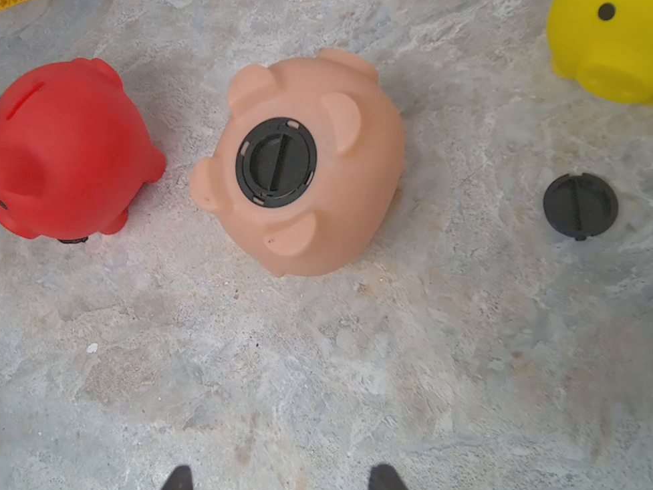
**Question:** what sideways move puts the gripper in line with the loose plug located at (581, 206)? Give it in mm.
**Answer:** 174 millimetres right.

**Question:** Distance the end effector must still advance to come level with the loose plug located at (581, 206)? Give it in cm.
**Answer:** 17.8 centimetres.

